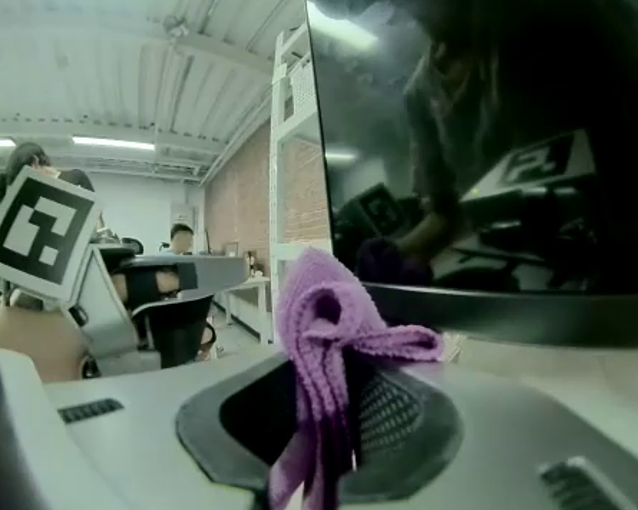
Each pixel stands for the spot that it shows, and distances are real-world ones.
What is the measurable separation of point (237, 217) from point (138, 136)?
2.112 metres

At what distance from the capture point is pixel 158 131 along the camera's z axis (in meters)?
2.649

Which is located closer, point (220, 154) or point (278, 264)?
point (278, 264)

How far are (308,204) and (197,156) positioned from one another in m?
3.310

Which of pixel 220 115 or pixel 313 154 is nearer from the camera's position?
pixel 313 154

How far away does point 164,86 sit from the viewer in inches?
69.49

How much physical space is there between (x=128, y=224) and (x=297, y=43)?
15.592 feet

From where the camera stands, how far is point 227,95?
7.048ft

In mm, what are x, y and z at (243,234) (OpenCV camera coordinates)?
(-990, -264, 2721)

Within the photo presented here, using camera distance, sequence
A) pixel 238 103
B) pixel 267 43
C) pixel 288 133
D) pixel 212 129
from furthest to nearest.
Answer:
pixel 212 129, pixel 238 103, pixel 267 43, pixel 288 133

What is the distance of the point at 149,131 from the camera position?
101.71 inches

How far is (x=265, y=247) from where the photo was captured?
2229mm

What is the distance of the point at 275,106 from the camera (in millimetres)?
712

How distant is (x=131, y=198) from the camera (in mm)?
3501

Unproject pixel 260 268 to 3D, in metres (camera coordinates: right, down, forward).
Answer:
(-0.647, 0.154, 2.343)

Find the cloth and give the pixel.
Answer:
[323,321]

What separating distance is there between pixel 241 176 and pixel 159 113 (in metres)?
1.534

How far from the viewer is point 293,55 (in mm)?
704

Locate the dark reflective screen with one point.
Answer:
(546, 92)
